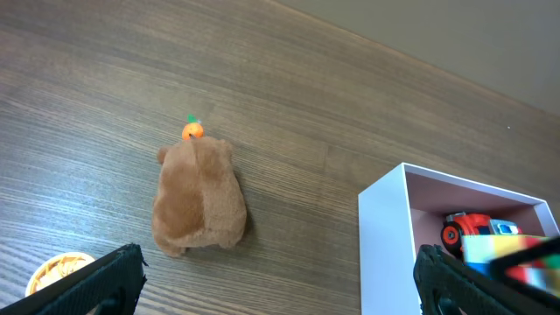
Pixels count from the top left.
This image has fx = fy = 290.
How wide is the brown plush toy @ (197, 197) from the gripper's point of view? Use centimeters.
6.8 centimeters
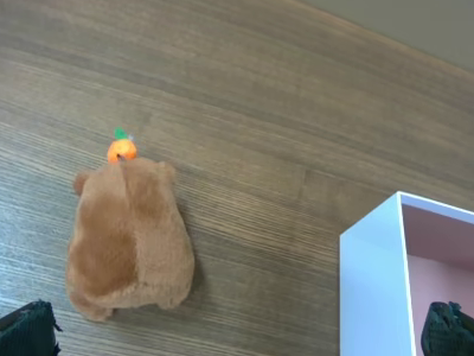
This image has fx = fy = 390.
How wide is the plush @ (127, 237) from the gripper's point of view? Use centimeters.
7.0 centimeters
